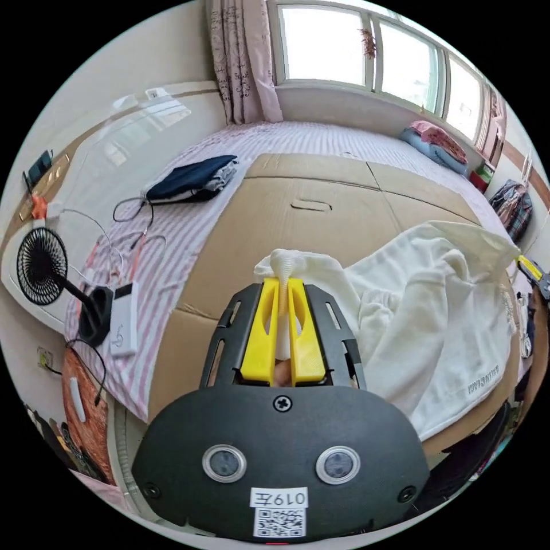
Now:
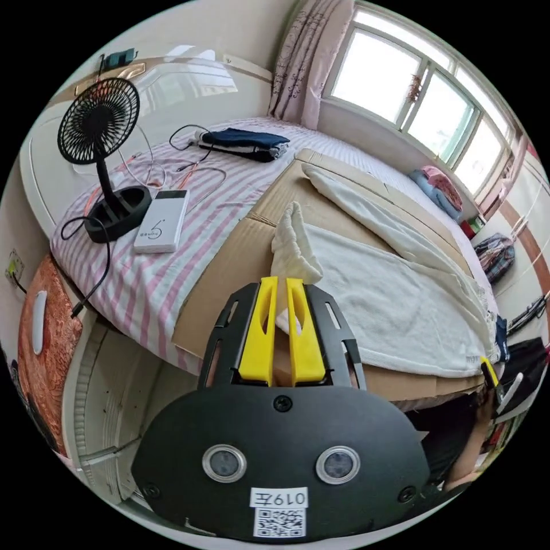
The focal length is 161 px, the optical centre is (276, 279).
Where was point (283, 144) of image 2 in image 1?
[227, 166]
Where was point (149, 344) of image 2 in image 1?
[144, 419]
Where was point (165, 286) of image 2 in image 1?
[136, 385]
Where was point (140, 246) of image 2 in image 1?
[114, 354]
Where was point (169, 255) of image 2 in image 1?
[133, 357]
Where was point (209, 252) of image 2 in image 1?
[156, 352]
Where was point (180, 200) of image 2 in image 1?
[129, 297]
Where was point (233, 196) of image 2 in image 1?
[171, 273]
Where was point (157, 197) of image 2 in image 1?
[115, 297]
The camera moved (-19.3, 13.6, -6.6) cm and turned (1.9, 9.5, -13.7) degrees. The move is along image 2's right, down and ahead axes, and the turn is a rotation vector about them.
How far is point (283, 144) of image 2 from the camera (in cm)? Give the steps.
Same point in image 1: (227, 166)
Lens distortion: too large to triangulate
Depth ≈ 55.1 cm
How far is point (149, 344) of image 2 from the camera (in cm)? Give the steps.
Same point in image 1: (144, 419)
Lens distortion: too large to triangulate
Depth ≈ 19.6 cm
